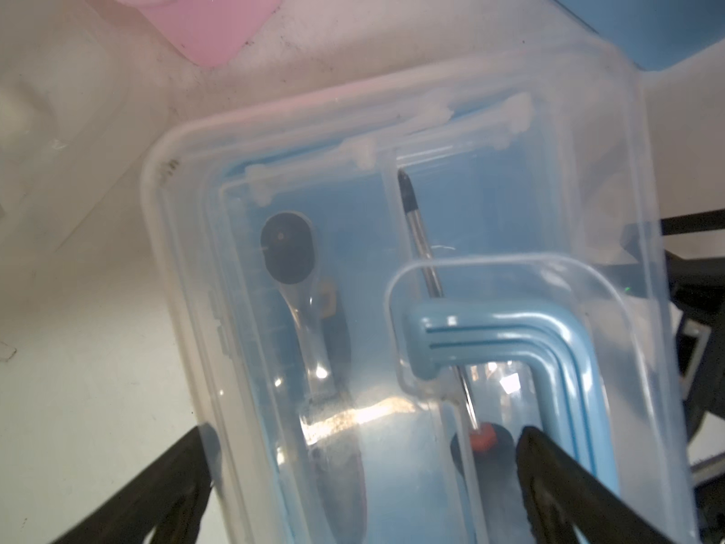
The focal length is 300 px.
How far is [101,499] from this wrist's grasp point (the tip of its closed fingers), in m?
0.239

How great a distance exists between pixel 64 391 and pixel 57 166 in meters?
0.139

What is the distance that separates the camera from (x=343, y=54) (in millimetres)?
193

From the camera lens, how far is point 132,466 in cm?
21.3

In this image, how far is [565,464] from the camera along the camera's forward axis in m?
0.076

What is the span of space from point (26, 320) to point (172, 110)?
6.35 inches

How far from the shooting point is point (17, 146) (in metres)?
0.191

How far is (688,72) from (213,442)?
39.6 cm

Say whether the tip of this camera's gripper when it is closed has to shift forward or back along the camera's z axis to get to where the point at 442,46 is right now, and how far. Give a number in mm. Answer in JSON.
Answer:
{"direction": "forward", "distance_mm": 99}

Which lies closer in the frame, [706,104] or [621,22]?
[621,22]

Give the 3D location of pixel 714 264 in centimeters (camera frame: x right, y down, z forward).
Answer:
(13.0, -0.3, 11.1)

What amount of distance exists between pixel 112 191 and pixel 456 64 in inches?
9.26

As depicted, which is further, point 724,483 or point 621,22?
point 724,483

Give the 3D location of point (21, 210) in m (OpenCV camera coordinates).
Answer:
(-0.217, -0.037, 0.195)

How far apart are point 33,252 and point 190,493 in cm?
21.2

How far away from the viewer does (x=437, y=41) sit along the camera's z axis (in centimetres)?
19.4

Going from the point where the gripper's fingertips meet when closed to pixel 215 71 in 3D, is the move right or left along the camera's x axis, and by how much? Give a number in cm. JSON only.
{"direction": "left", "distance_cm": 9.4}

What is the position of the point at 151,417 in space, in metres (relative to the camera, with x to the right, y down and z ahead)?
(-0.144, 0.093, 0.210)

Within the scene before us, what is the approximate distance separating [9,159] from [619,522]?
32.2 centimetres

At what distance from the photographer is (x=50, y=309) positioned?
7.95 inches

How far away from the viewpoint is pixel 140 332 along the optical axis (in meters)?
0.205

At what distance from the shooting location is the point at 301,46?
191 mm

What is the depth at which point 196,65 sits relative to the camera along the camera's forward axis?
0.190 meters

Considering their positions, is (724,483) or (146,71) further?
(724,483)

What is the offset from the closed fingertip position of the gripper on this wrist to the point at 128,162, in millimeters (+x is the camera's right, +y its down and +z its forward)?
(-150, -115, 98)
